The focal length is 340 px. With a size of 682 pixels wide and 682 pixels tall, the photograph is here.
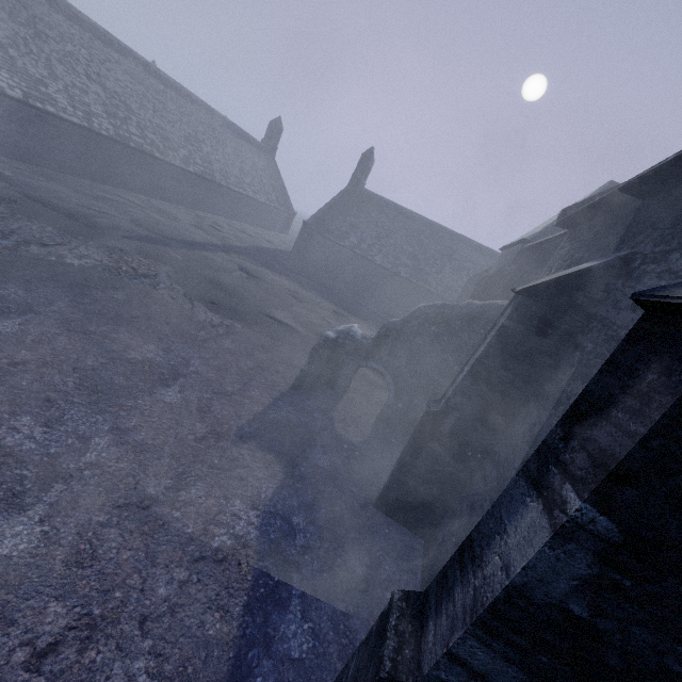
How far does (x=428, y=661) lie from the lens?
1.93 m

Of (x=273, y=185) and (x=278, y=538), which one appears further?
(x=273, y=185)

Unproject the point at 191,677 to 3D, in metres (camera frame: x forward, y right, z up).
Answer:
(3.36, -1.47, -3.31)

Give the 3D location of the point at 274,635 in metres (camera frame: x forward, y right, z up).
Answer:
(3.99, -0.78, -3.45)

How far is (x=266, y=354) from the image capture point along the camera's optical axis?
35.0 ft

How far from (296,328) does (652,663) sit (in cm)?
1315

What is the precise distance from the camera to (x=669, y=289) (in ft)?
5.35

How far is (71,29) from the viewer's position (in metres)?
21.7

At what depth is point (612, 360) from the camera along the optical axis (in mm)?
1833

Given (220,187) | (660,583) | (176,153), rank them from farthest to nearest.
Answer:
(220,187) > (176,153) > (660,583)

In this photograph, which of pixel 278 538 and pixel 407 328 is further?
pixel 407 328

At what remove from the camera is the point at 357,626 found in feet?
14.8

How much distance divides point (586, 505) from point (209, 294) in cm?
1333

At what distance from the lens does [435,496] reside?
20.5 feet

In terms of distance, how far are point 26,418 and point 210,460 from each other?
2704 mm

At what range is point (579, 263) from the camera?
22.0 feet

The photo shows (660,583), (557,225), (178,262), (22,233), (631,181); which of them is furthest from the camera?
(178,262)

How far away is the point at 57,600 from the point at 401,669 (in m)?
3.56

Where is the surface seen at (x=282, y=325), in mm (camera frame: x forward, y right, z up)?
(13688, -2331, 620)

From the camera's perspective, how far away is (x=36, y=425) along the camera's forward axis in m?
5.00

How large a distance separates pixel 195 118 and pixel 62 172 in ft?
52.5

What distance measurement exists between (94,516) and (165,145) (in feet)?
99.0

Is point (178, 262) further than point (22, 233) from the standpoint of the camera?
Yes
